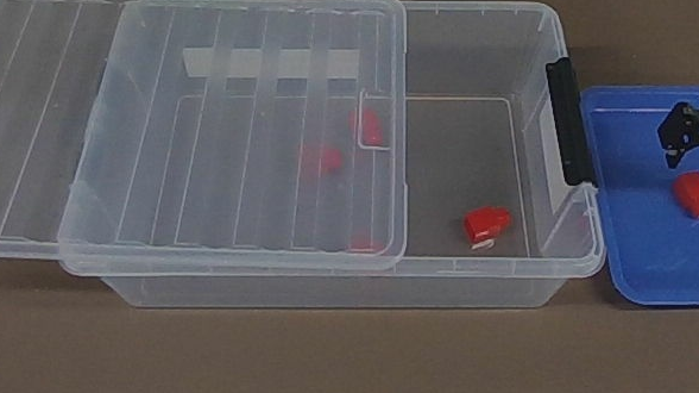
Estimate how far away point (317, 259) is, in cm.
75.6
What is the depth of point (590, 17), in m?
1.21
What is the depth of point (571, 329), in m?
0.90
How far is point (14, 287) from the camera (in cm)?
91.7
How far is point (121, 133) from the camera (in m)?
0.85
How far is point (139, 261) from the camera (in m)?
0.75
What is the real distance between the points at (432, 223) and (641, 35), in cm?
48.9
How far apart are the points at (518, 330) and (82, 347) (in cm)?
52.9
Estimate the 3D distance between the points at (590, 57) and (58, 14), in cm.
77.8
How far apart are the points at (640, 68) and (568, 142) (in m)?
0.35
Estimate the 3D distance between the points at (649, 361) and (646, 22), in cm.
56.5
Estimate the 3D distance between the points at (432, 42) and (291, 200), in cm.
46.2
